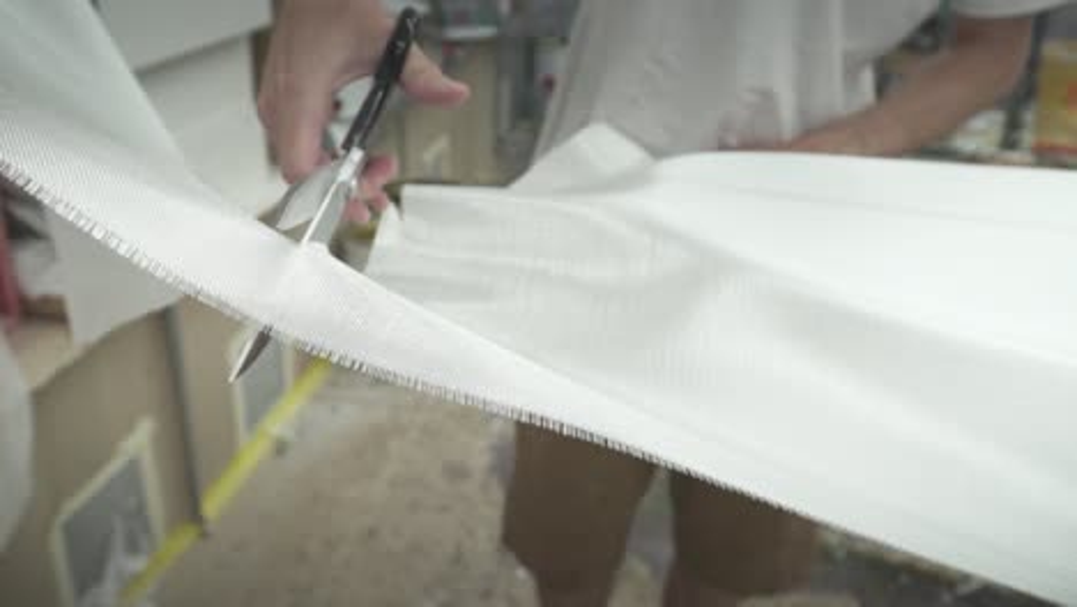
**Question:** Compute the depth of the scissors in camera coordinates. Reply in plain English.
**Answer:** The scene depth at the scissors is 0.677 m.

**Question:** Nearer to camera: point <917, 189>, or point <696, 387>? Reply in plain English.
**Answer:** For point <917, 189> versus point <696, 387>, closer to the camera is point <696, 387>.

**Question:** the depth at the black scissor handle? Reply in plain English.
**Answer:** From where the picture was taken, the black scissor handle is about 0.715 m away.

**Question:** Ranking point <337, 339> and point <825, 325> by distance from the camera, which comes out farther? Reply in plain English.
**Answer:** Of point <337, 339> and point <825, 325>, the more distant from the viewpoint is point <825, 325>.

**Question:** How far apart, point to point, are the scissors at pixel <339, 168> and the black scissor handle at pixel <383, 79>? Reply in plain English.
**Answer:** As the crow flies, the scissors at pixel <339, 168> to the black scissor handle at pixel <383, 79> is 0.073 m.

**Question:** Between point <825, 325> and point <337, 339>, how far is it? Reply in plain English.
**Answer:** The direct distance between point <337, 339> and point <825, 325> works out to 0.285 m.

